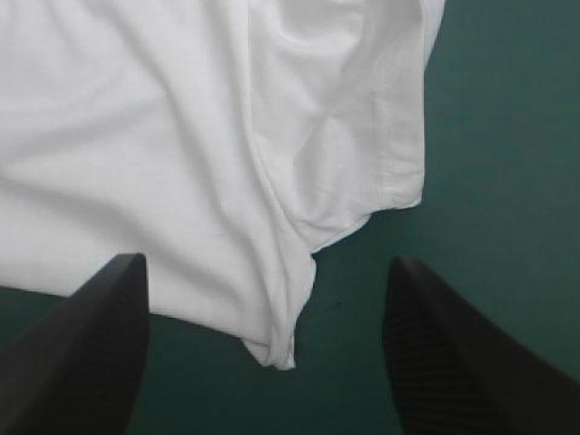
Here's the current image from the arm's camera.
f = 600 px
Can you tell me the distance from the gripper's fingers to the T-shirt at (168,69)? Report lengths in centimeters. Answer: 20.7cm away.
